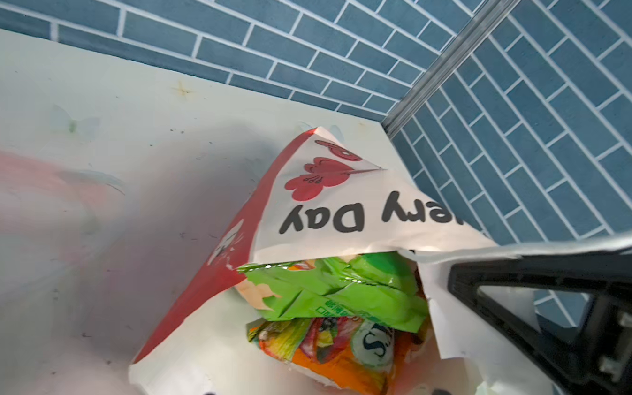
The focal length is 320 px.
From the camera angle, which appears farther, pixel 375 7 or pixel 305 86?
pixel 305 86

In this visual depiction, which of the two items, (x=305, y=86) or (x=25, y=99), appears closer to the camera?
(x=25, y=99)

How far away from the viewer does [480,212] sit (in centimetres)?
64.7

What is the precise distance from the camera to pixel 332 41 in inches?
21.50

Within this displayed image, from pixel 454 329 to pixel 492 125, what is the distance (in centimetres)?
60.7

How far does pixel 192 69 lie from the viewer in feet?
1.579

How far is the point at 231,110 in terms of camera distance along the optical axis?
46.8 centimetres

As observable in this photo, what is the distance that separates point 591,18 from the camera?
0.530m

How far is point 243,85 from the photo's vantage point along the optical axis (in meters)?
0.539

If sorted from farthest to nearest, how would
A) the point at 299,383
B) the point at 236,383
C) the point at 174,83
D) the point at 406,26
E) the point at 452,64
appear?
the point at 452,64
the point at 406,26
the point at 174,83
the point at 299,383
the point at 236,383

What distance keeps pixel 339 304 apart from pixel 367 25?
482 millimetres

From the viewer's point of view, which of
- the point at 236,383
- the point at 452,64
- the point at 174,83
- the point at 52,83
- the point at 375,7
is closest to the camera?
the point at 236,383

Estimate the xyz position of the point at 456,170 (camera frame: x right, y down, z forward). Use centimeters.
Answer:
(31.0, -5.0, 68.9)

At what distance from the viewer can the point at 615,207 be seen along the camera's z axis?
0.493m

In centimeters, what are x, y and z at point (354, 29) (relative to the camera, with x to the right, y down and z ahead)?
(6.4, -25.8, 54.4)

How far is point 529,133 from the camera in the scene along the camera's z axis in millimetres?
589

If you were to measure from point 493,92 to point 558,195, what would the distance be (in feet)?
0.733

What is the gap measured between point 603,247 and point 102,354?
0.996 feet

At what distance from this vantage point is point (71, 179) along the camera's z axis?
29.4 cm

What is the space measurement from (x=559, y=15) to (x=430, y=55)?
219mm

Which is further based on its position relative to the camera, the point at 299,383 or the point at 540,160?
the point at 540,160

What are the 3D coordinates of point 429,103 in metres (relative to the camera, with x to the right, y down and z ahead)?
(0.264, -0.200, 0.743)

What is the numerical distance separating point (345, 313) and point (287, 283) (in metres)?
0.045
